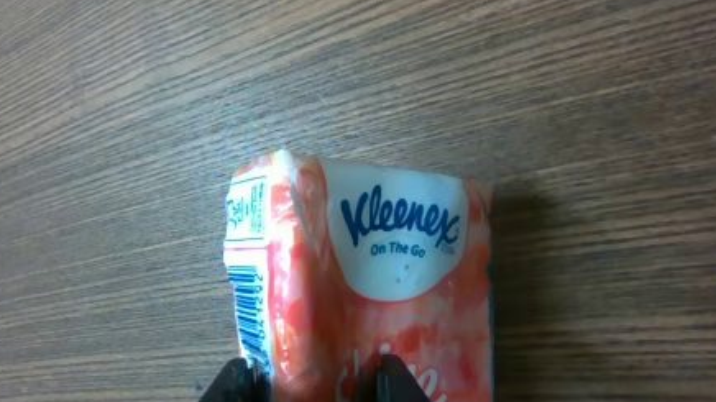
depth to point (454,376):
10.6 centimeters
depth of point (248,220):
9.0 centimeters
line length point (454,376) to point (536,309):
2.8 centimeters
